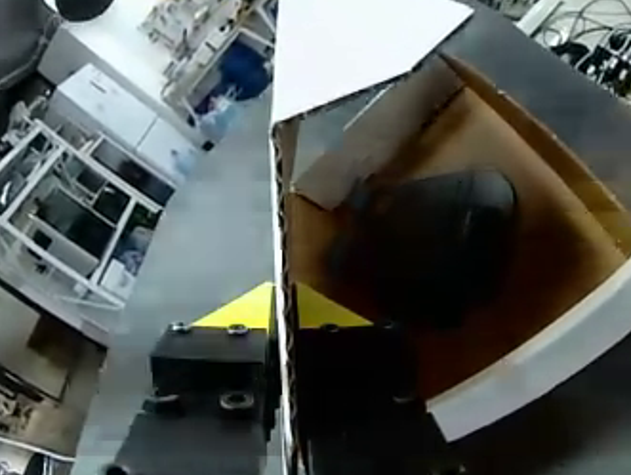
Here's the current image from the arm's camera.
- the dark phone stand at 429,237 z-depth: 17.8 cm
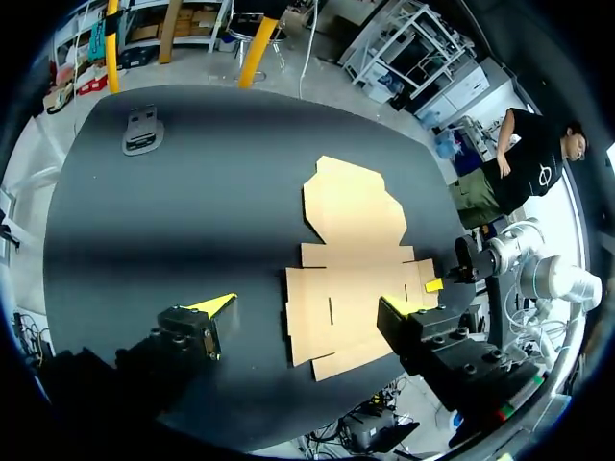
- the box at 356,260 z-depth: 34.3 cm
